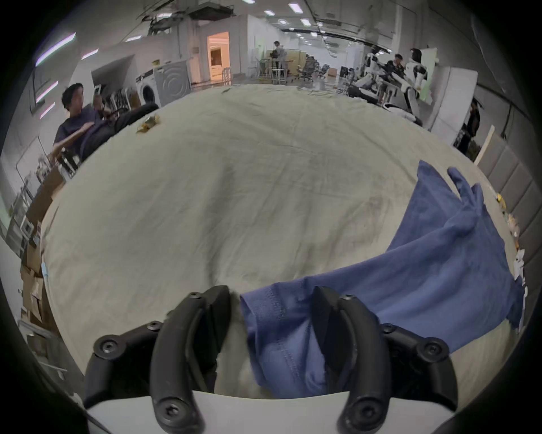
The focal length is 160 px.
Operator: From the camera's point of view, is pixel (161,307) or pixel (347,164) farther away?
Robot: The farther one is pixel (347,164).
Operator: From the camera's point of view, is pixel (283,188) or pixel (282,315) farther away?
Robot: The farther one is pixel (283,188).
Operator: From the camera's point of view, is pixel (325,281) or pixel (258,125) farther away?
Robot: The farther one is pixel (258,125).
